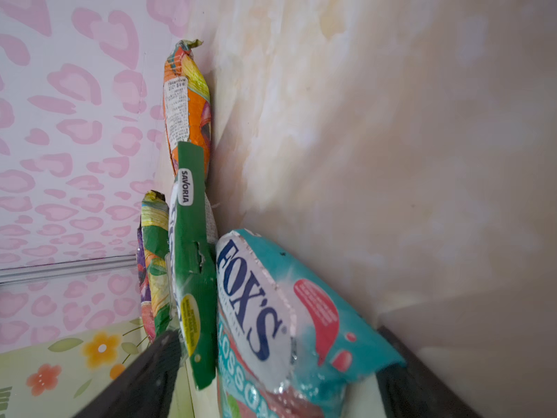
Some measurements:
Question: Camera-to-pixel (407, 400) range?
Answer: Roughly 7.5 cm

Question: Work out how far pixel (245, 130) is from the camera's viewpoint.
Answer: Roughly 18.5 cm

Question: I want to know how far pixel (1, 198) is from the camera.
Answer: Roughly 47.1 cm

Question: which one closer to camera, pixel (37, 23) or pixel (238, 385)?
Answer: Pixel (238, 385)

